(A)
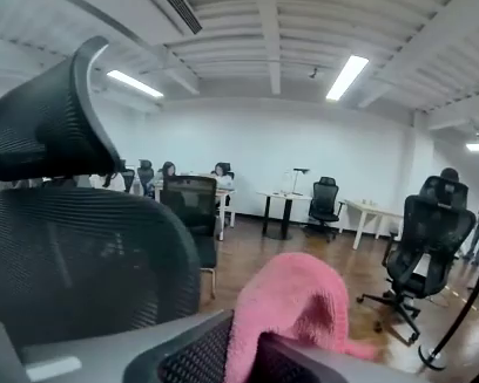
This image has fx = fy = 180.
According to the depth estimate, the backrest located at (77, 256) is 0.4 feet from the camera.
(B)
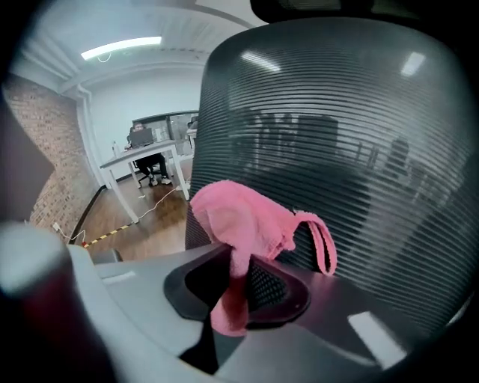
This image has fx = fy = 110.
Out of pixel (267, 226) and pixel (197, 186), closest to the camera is pixel (267, 226).
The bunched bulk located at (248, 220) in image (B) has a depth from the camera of 0.3 feet.
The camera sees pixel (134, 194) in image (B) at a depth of 5.2 feet.
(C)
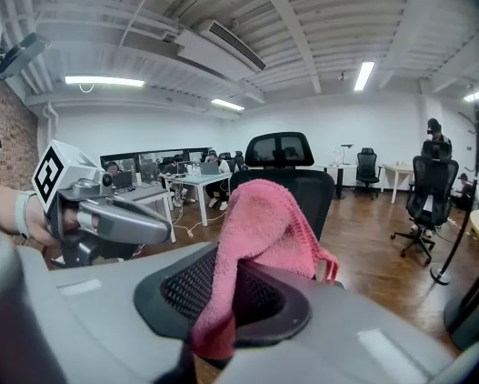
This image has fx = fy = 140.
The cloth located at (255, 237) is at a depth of 0.3 feet.
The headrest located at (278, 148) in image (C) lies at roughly 2.1 feet from the camera.
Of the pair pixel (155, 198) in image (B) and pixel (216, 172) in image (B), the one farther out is pixel (155, 198) in image (B).
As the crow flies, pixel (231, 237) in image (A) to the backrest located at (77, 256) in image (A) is 8.8 feet.
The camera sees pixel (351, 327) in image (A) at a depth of 3.2 feet.
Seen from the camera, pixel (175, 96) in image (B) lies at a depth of 7.1 feet.
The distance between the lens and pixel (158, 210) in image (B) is 4.1 feet.
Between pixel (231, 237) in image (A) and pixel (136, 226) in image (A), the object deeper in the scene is pixel (231, 237) in image (A).
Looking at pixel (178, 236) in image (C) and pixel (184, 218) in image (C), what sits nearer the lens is pixel (178, 236) in image (C).
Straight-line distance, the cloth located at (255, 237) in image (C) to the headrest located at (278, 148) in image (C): 2.1 feet.
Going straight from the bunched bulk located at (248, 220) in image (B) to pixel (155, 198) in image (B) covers 6.1 feet.
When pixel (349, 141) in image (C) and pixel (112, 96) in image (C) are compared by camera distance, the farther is pixel (349, 141) in image (C).
